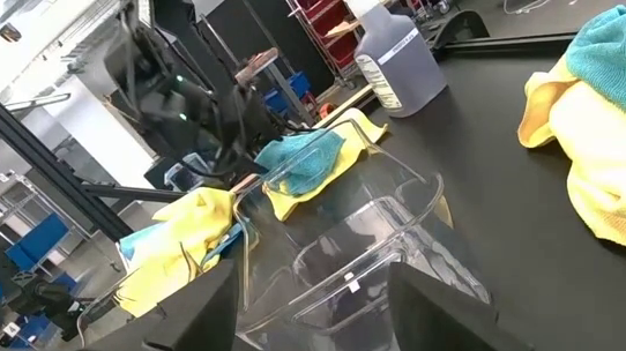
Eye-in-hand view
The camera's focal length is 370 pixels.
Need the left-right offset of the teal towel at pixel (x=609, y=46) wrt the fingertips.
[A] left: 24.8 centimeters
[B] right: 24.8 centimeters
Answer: B
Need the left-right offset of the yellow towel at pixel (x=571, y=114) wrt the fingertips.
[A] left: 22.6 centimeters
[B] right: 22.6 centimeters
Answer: B
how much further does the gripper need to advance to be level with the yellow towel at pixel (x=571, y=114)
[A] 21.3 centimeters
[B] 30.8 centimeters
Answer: A
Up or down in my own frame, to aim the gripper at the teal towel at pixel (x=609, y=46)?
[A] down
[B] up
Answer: B
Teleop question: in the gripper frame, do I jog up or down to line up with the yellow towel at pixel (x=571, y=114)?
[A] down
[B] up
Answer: B
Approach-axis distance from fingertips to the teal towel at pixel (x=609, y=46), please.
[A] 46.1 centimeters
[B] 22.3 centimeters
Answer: B
